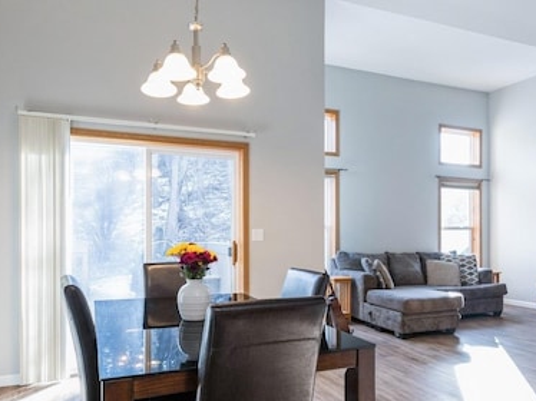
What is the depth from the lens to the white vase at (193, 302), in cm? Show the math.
Opposite edges: (193, 279), (193, 321)
Physical size parallel to the image plane ≈ 21.3 cm
Size in pixels = 321 - 279 = 42 px
Focal length ≈ 420 px
Distance = focal length * physical size / size in pixels = 420 * 21.3 / 42 = 213.0 cm
